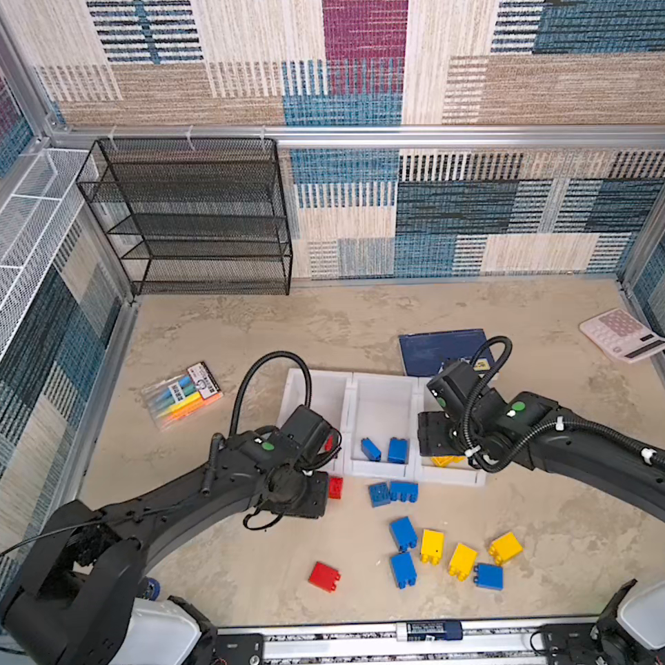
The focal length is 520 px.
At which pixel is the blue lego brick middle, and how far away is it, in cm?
(402, 530), 85.6 cm
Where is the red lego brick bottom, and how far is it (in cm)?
(326, 577), 81.8 cm
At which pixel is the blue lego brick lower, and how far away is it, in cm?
(405, 574), 80.6 cm
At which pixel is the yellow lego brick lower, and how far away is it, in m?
(464, 558), 0.811 m
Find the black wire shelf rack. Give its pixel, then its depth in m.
(177, 214), 1.112 m
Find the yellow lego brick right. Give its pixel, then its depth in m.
(506, 548), 0.828 m
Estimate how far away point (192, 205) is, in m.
1.100
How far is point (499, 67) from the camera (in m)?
0.886
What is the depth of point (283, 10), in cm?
80.3
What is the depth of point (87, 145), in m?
0.919
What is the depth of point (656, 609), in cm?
58.7
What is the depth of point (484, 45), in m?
0.856
